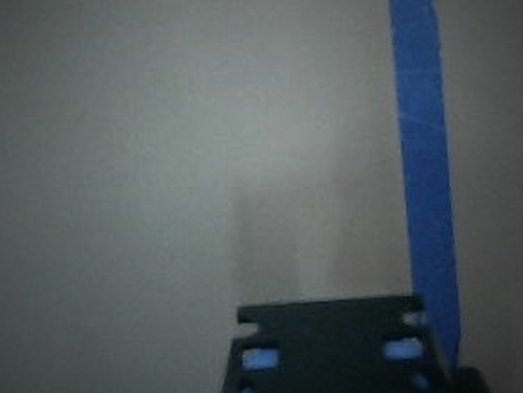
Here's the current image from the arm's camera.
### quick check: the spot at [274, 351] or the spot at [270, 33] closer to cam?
The spot at [274, 351].

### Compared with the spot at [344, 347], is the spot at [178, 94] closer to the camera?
No.

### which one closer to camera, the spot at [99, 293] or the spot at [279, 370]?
The spot at [279, 370].

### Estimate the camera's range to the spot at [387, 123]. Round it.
18 cm.

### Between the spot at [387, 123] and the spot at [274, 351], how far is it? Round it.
6 cm.

